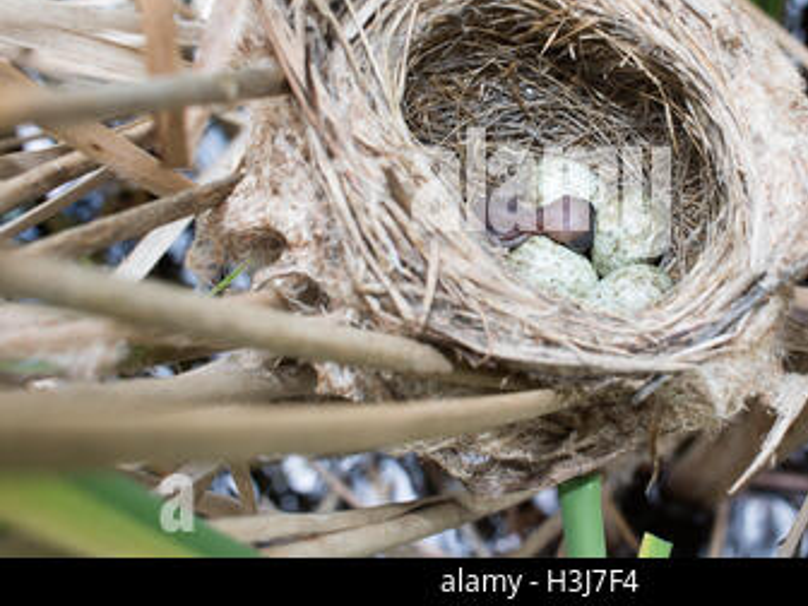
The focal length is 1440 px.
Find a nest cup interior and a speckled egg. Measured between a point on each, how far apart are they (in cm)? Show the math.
Nest cup interior: pixel (561, 104), depth ~ 32.2 cm
Speckled egg: pixel (554, 268), depth ~ 30.3 cm
Difference across the image ~ 3.6 cm
Depth difference = 32.2 - 30.3 = 1.9 cm
Distance = sqrt(difference across the image**2 + depth difference**2) = sqrt(3.6**2 + 1.9**2) = 4.1 cm
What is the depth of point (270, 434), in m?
0.167
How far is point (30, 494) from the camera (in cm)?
16.2
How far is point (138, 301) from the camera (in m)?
0.171
